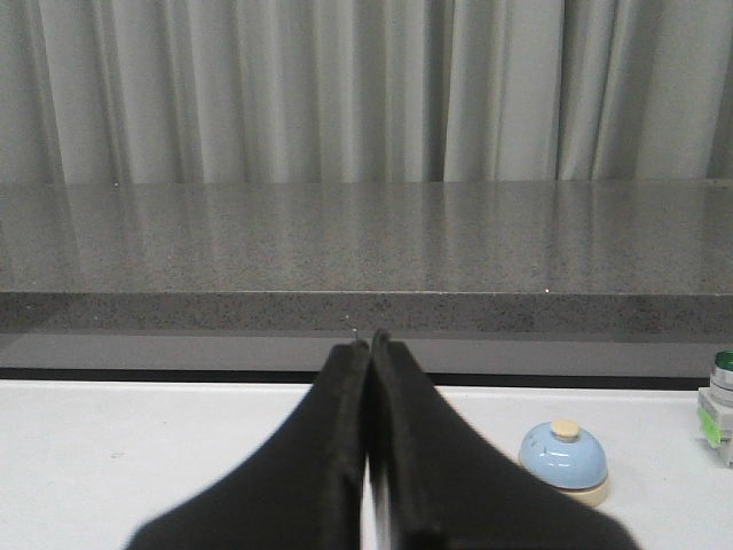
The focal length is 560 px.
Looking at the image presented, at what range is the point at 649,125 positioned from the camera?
1122 millimetres

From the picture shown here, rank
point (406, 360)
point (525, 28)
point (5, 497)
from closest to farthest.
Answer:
point (406, 360)
point (5, 497)
point (525, 28)

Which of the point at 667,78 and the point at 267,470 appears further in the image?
the point at 667,78

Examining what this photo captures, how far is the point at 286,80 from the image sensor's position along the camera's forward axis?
110.9 centimetres

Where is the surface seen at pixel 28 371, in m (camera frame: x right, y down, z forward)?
(-0.347, 0.125, 0.579)

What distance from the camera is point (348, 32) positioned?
41.49 inches

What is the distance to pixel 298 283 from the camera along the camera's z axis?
54.9cm

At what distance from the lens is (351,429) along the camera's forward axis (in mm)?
85

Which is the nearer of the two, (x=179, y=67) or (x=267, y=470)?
(x=267, y=470)

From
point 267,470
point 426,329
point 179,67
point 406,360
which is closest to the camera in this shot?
point 267,470

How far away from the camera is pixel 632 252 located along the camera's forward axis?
24.39 inches

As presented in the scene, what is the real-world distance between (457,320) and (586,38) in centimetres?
74.1

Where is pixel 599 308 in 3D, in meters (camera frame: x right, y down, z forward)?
(0.208, 0.053, 0.505)

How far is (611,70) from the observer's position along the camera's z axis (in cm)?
104.6

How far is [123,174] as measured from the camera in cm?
124.4

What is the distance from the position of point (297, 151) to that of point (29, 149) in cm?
56.6

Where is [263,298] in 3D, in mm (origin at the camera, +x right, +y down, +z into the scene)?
(-98, 46, 530)

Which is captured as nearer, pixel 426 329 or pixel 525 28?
pixel 426 329

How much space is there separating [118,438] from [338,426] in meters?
0.463

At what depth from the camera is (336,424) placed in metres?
0.085

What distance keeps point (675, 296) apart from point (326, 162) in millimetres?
797

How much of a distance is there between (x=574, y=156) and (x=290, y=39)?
23.37 inches

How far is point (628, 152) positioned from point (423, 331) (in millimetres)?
808
